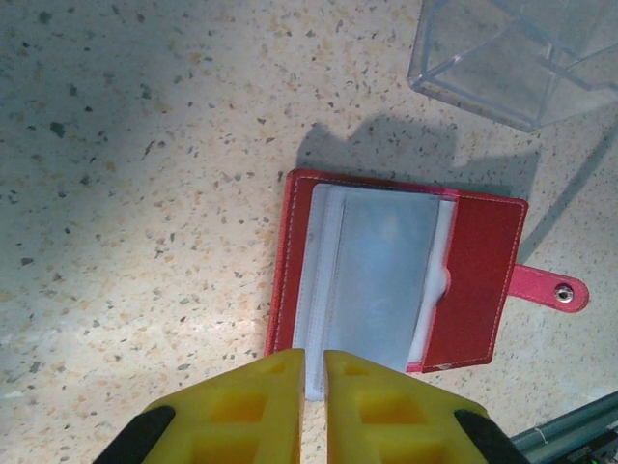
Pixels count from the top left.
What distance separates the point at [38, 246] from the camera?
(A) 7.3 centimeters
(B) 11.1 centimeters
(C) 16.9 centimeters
(B)
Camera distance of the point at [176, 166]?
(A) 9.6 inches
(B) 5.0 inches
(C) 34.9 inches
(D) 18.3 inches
(B)
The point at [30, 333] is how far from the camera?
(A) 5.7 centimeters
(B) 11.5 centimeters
(B)
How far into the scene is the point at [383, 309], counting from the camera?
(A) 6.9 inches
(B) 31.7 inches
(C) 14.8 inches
(A)
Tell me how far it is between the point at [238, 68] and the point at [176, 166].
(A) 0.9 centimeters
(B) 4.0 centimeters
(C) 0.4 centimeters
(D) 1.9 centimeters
(B)
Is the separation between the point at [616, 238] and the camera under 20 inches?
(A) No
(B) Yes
(B)
